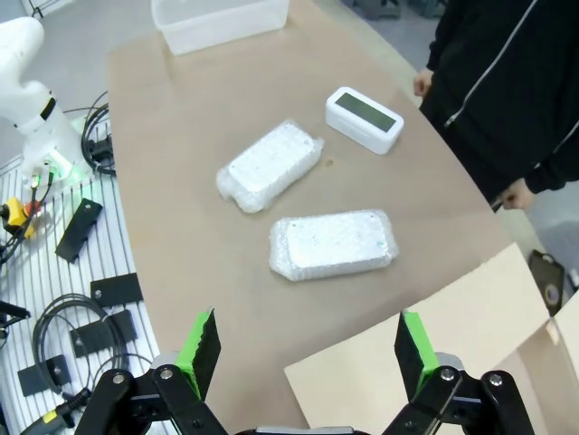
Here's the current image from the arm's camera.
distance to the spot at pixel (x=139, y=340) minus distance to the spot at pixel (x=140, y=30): -157.2 centimeters
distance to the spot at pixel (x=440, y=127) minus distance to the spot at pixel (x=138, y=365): 15.4 centimeters
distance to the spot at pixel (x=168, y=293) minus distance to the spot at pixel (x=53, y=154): -17.6 centimeters
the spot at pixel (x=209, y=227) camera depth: 50.0 centimeters
